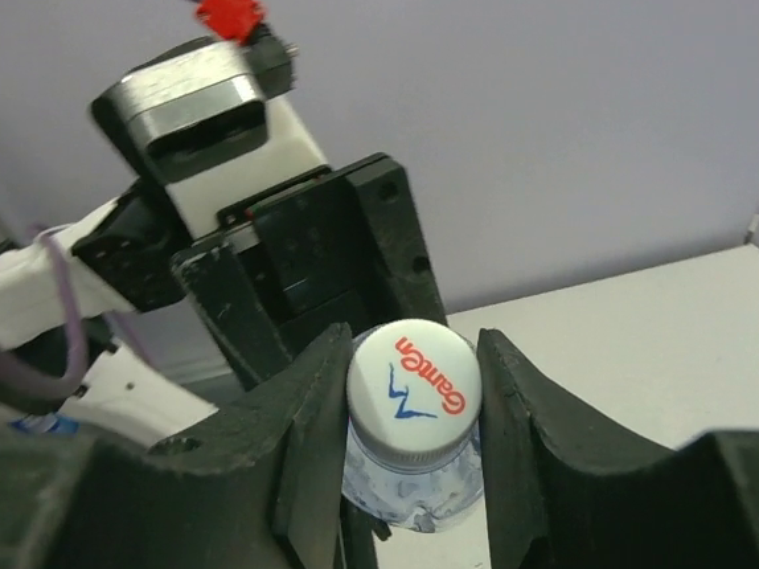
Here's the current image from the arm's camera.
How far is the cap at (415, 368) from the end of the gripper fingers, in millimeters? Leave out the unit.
23
